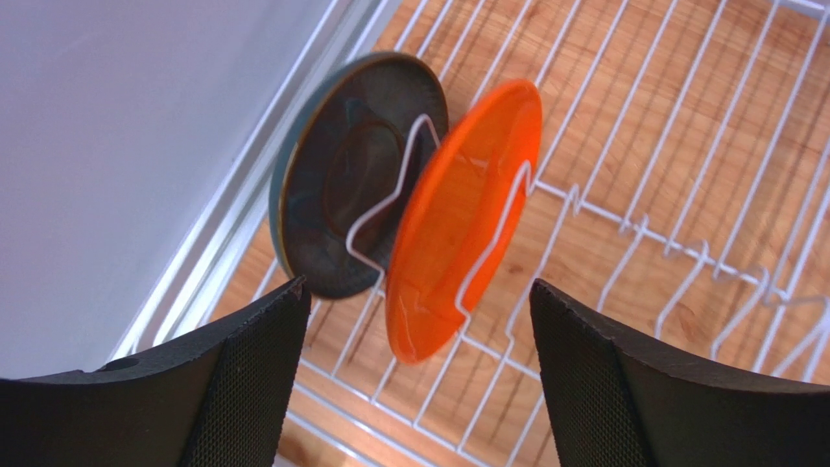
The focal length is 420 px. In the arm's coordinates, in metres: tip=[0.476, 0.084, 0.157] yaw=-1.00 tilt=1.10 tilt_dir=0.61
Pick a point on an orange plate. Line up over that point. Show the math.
Orange plate: pixel (458, 224)
Spot straight below the gripper: (427, 301)
Offset right in the picture ~ 0.015 m
Offset up in the picture ~ 0.039 m
Picture right, in the arm's axes = (cos(yaw), sin(yaw)) = (cos(-1.00), sin(-1.00)) = (0.540, -0.841)
Picture up, in the arm's axes = (-sin(yaw), cos(yaw)) = (0.841, 0.540)
Move = offset right * picture right + offset up * picture up = 0.015 * (0.540, -0.841) + 0.039 * (0.841, 0.540) = (0.041, 0.008) m
Goal = tip + move = (0.476, 0.084) + (0.041, 0.008) = (0.517, 0.092) m
Length of the move = sqrt(0.041**2 + 0.008**2) = 0.042 m
Lined up before moving (within 0.02 m)? 0.042 >= 0.02, so no
